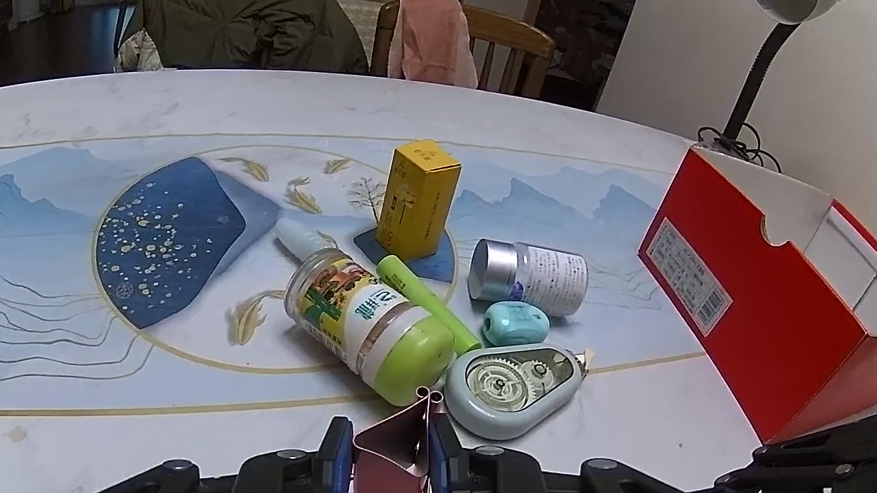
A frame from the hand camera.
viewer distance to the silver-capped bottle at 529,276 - 31 centimetres.
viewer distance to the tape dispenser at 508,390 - 26 centimetres.
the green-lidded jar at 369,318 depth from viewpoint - 24 centimetres.
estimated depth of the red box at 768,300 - 28 centimetres.
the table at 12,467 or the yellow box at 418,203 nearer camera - The table.
